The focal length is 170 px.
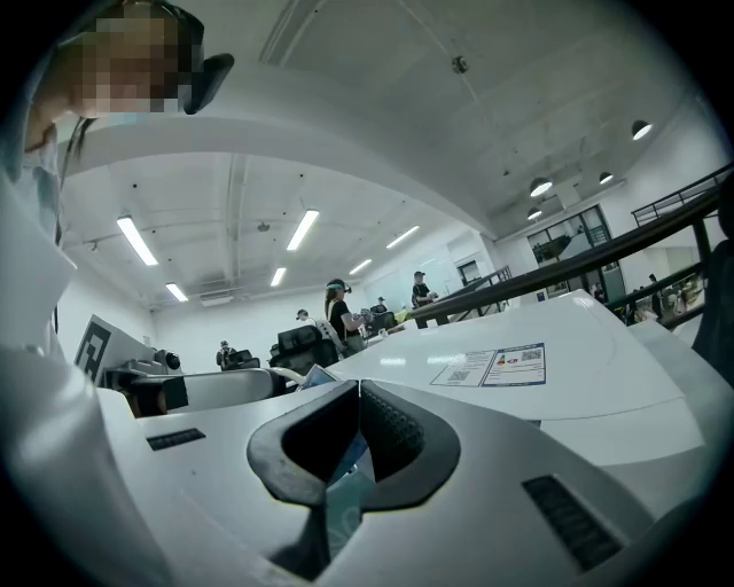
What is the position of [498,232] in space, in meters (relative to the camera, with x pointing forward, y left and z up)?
(4.263, -3.956, 1.860)

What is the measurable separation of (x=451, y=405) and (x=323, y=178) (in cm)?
342.0

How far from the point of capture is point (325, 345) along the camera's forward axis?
4.271 feet

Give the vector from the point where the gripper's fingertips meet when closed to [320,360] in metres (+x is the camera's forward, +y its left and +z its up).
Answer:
(1.127, 0.328, -0.442)

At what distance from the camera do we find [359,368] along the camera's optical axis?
0.878ft

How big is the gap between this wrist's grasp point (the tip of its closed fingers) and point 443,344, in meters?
0.18

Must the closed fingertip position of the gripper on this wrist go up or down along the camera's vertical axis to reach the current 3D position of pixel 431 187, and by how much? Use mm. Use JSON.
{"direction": "up", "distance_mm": 1329}

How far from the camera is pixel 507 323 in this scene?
20.4cm

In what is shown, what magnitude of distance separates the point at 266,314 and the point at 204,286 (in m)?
2.09

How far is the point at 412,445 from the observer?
0.06 m

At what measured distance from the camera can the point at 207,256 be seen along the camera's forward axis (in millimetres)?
3120

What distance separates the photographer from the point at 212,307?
14.304 ft

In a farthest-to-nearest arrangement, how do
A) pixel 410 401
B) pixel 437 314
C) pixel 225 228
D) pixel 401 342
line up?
pixel 225 228, pixel 437 314, pixel 401 342, pixel 410 401

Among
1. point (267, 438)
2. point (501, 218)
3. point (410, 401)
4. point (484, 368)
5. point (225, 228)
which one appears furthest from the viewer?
point (501, 218)

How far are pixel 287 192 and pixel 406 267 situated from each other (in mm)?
3857

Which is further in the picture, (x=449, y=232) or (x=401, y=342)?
(x=449, y=232)

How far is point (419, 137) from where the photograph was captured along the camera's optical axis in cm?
186.1

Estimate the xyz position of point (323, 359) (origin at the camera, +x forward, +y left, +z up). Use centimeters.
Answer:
(125.2, 31.3, -49.3)

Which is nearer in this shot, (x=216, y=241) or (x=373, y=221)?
(x=216, y=241)

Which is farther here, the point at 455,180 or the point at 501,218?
the point at 501,218

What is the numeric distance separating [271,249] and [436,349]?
4.73m

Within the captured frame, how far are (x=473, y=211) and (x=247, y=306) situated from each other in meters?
6.58

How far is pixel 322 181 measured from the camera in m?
2.73

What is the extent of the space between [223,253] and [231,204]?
1.50 m

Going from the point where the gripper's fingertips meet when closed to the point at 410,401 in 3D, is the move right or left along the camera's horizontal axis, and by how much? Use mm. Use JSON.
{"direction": "right", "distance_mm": 29}

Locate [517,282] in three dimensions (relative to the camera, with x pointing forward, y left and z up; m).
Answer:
(0.605, -0.656, 0.052)

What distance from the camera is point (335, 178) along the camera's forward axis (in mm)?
2733
